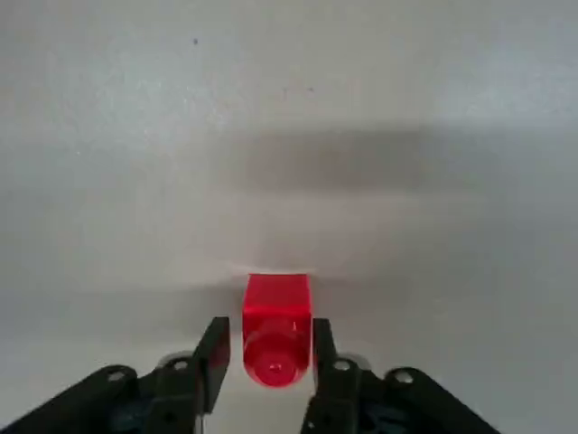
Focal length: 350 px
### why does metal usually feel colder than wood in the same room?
metal conducts heat away from your skin faster than wood does.

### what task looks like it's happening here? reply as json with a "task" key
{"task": "grasping or placing a red block with a two-fingered gripper"}

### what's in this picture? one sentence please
a red block with a round end sits between two black gripper fingers over a plain, pale grayish surface.

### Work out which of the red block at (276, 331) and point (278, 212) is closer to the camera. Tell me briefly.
The red block at (276, 331) is in front.

